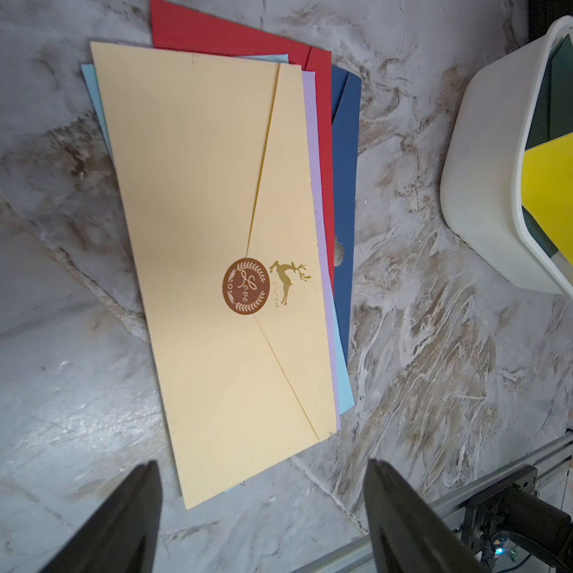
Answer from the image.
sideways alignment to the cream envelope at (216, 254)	Left: 3 cm.
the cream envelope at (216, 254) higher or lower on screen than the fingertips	Higher.
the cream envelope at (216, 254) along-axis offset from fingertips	11 cm.
